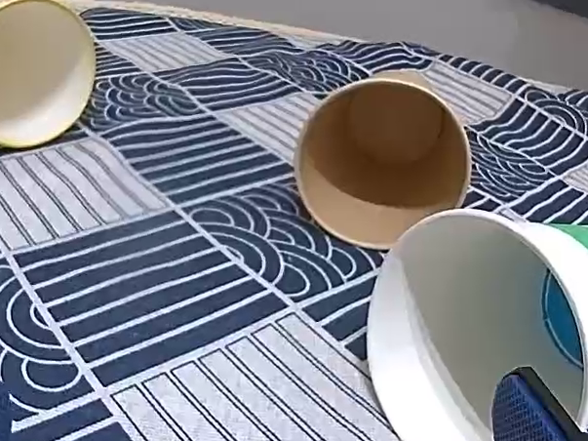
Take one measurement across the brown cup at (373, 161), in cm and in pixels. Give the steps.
Physical size ≈ 7.1 cm
Opposite edges: (304, 204), (453, 114)
Size in the image = √((453 - 304)² + (204 - 114)²) = 174 px
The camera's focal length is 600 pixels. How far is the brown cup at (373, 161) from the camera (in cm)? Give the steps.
Distance from the camera = focal length × physical size / size in the image = 600 × 7.1 / 174 = 24.5 cm
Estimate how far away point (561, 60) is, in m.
0.982
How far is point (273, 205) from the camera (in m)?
0.262
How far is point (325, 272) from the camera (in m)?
0.225
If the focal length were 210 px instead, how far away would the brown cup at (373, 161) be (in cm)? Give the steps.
Distance from the camera = focal length × physical size / size in the image = 210 × 7.1 / 174 = 8.6 cm
